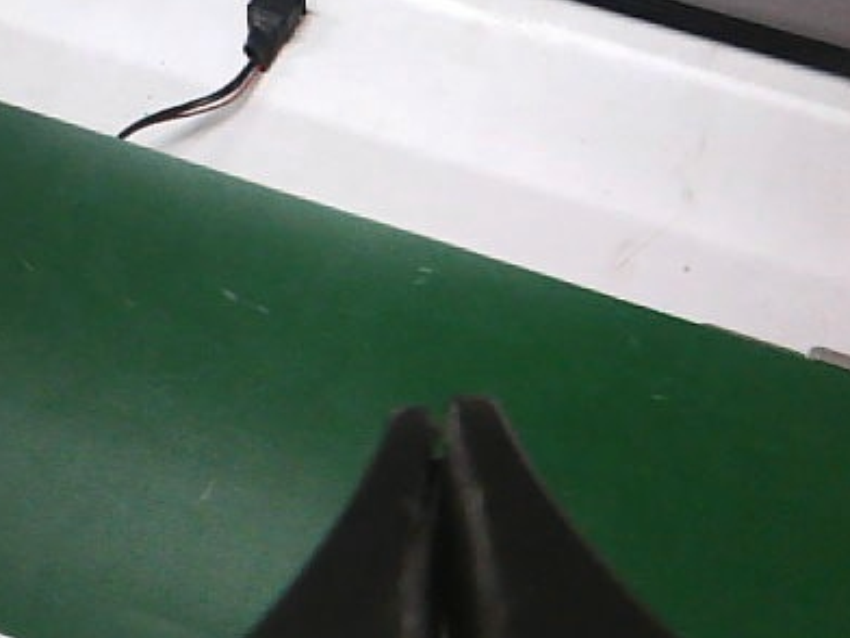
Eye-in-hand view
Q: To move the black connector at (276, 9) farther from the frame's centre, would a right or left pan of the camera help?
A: right
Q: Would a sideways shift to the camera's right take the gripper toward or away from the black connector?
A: away from
